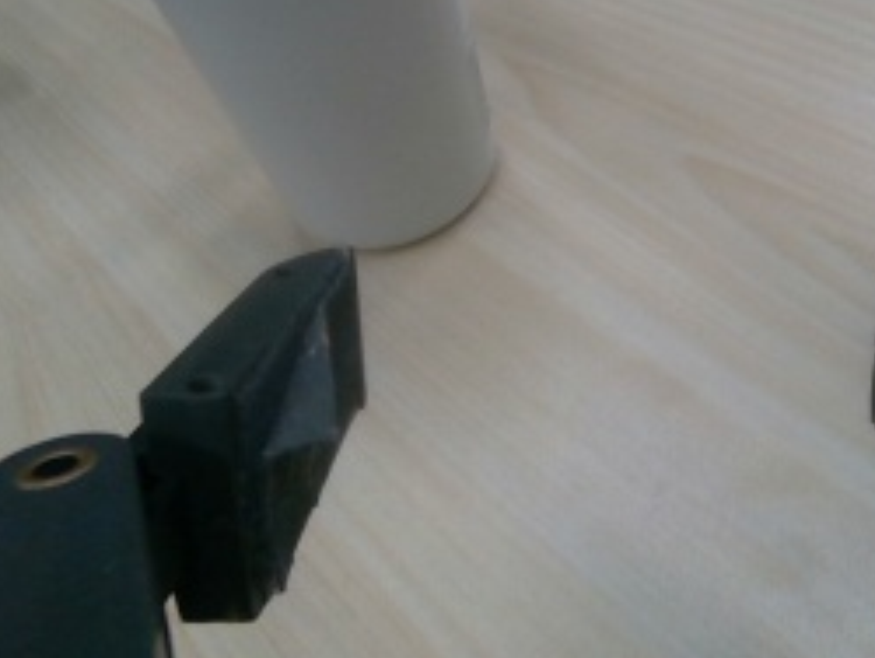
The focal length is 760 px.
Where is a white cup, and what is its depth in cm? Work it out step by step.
Location: (323, 40)
Edges: (200, 67), (464, 12)
Span in pixels = sqrt((464 - 200)**2 + (67 - 12)**2) = 270 px
Actual span ~ 6.6 cm
Depth = focal length * actual span / span in pixels = 760 * 6.6 / 270 = 18.6 cm
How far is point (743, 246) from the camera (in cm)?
21.4
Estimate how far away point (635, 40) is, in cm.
28.3
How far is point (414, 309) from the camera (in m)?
0.217
